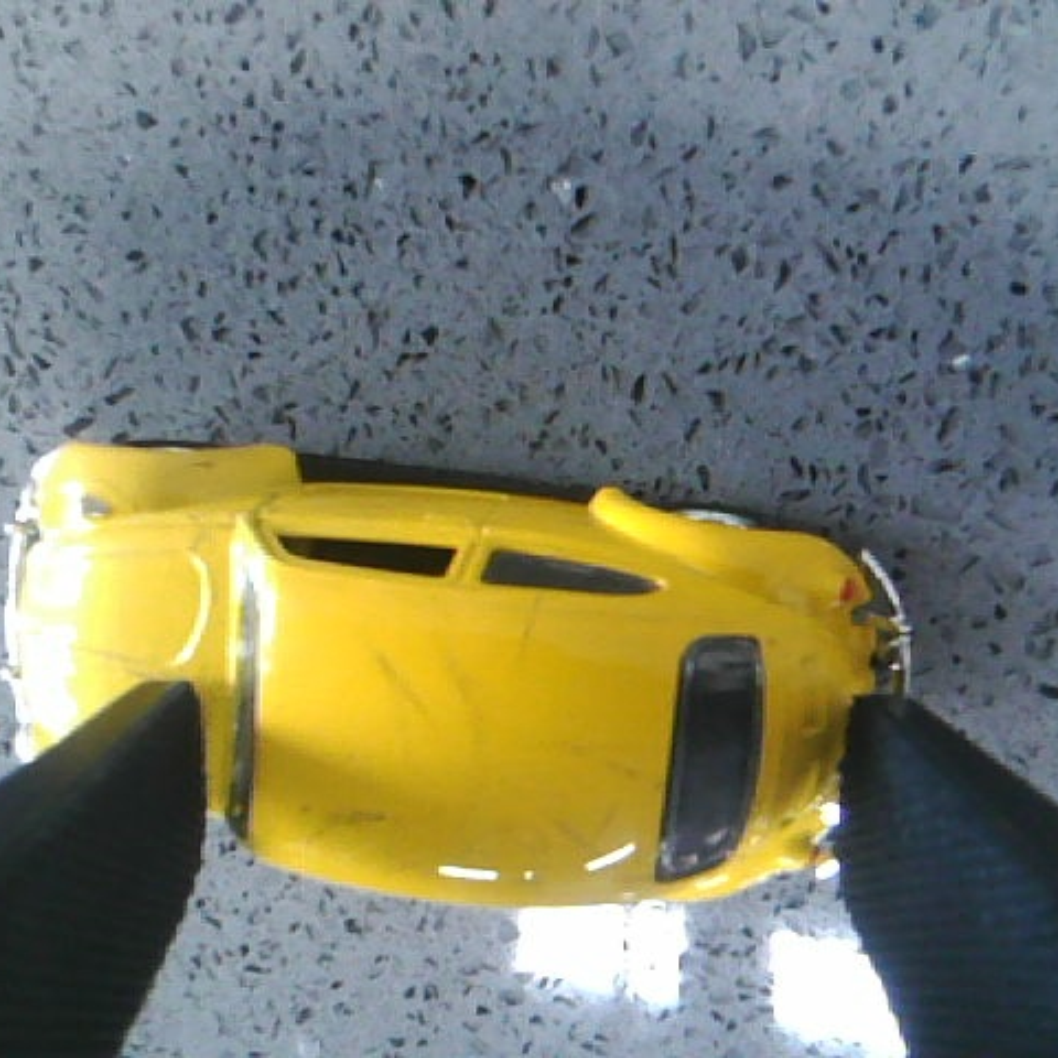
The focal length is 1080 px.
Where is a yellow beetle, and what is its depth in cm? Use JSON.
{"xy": [483, 695], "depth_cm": 10.5}
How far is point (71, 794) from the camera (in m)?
0.087
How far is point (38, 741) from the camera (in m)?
0.116
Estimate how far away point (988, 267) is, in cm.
12.9
